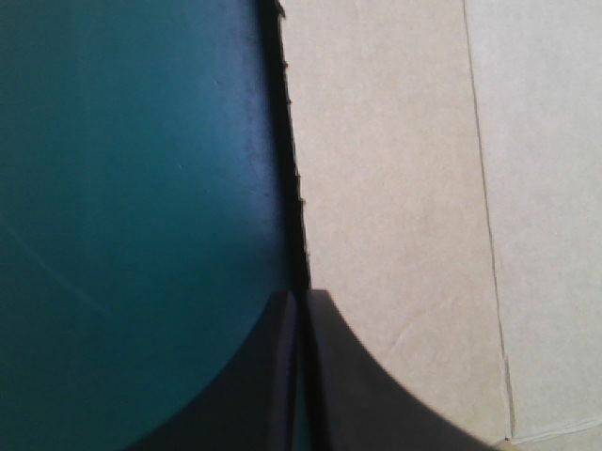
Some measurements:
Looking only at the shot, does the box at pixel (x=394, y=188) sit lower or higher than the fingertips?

higher

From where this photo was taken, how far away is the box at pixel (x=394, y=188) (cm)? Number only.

21.6

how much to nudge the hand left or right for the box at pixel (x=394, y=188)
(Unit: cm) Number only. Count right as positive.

4.5

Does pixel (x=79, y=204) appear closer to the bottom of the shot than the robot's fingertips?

no

